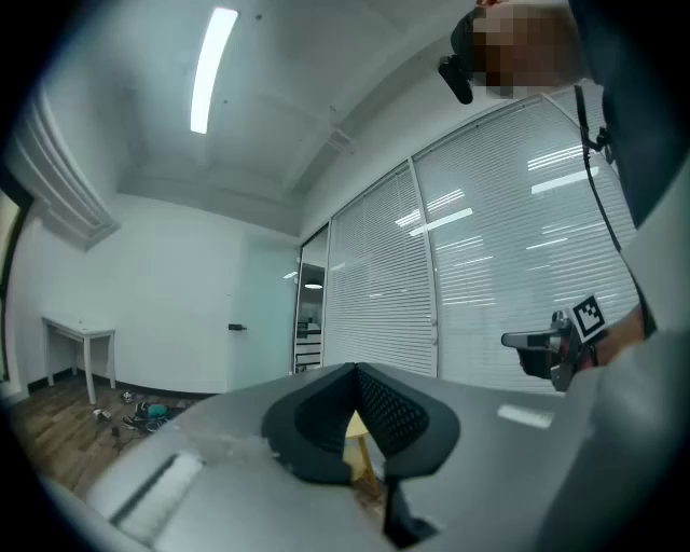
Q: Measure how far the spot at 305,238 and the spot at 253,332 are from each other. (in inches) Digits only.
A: 59.8
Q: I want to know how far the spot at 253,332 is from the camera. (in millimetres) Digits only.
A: 1937
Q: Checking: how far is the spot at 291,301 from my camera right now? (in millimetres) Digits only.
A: 2336
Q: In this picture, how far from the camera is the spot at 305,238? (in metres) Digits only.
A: 2.371
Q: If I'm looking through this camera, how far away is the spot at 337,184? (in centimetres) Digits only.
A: 188.6
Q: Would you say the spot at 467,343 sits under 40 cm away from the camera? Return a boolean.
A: false
